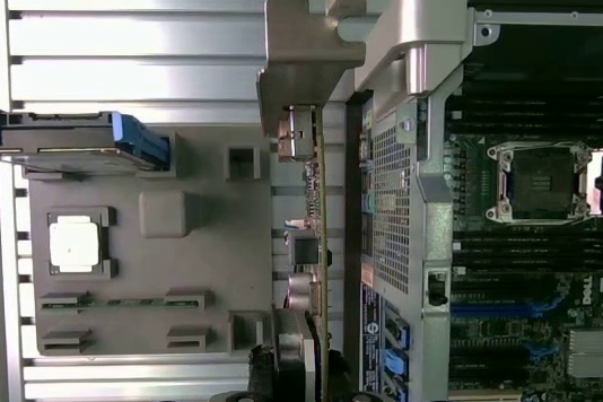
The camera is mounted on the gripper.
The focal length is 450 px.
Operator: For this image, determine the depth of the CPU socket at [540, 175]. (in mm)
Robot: I'd say 400 mm.
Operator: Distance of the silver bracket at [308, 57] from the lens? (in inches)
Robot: The camera is 4.5 in from the silver bracket at [308, 57].
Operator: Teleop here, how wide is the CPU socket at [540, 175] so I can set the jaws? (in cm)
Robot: About 8.0 cm.
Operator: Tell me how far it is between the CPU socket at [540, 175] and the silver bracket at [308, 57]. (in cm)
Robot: I'd say 36.7 cm.
